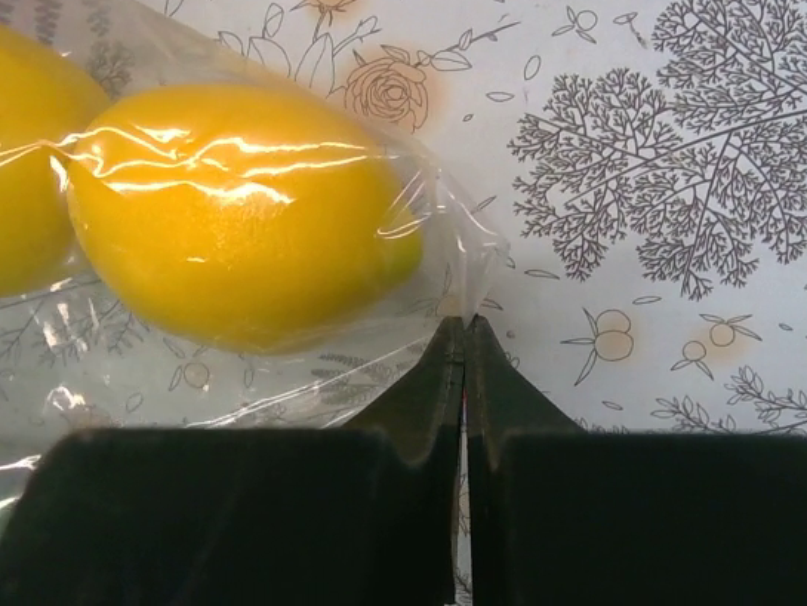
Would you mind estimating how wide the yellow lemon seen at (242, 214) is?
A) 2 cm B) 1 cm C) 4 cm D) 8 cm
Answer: D)
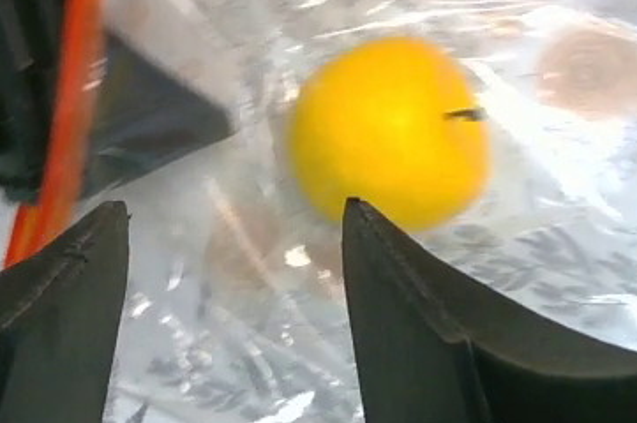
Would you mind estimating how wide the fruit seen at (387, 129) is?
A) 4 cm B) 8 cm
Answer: B)
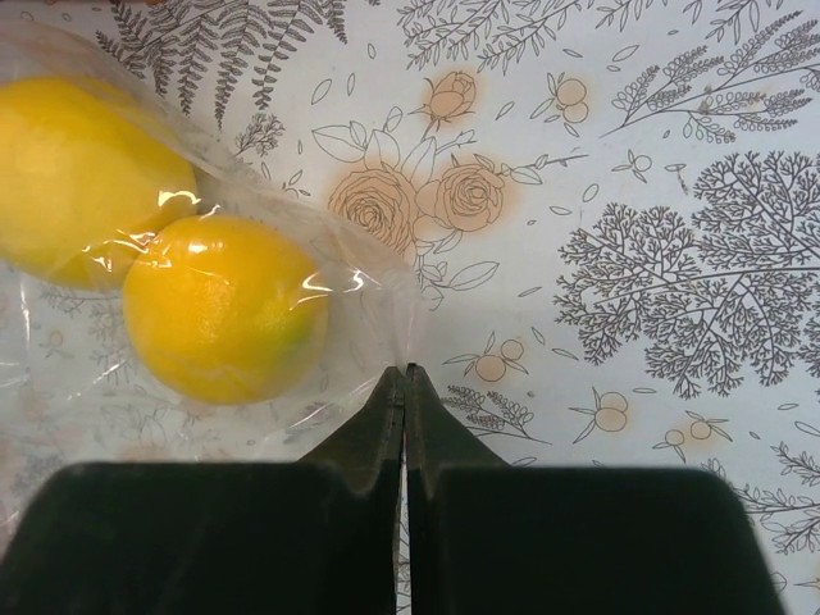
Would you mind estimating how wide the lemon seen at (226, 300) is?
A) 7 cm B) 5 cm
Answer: A)
